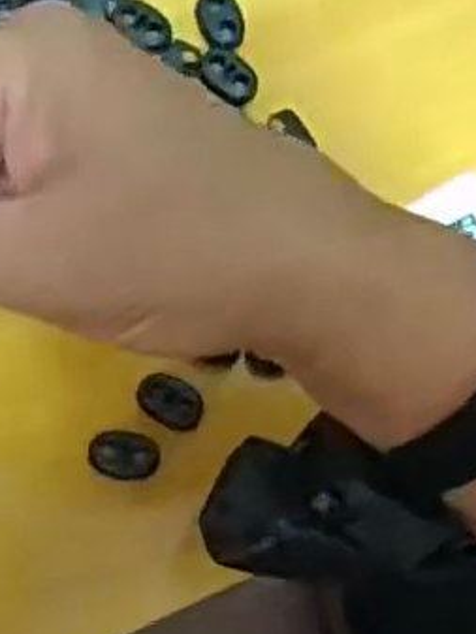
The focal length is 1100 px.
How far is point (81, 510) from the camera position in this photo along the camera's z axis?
0.342 metres

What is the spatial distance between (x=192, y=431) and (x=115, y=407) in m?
0.026

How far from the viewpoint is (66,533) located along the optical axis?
0.339m

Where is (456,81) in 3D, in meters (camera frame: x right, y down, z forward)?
(0.075, -0.081, 0.410)

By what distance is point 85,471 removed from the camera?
346 mm

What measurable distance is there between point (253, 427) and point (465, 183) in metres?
0.112

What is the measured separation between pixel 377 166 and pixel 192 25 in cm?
8.2

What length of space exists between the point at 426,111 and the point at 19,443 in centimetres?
18.6

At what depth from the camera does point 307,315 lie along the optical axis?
0.820ft

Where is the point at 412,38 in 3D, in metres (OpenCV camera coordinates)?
(0.061, -0.097, 0.416)

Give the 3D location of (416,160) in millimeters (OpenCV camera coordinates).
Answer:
(62, -54, 409)

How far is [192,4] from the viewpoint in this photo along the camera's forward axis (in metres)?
0.401

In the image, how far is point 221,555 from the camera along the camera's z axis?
0.284 meters

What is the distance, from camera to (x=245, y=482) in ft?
0.936

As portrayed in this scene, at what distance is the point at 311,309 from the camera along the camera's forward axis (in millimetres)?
250

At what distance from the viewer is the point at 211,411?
35.4cm

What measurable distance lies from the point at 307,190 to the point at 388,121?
17.8cm
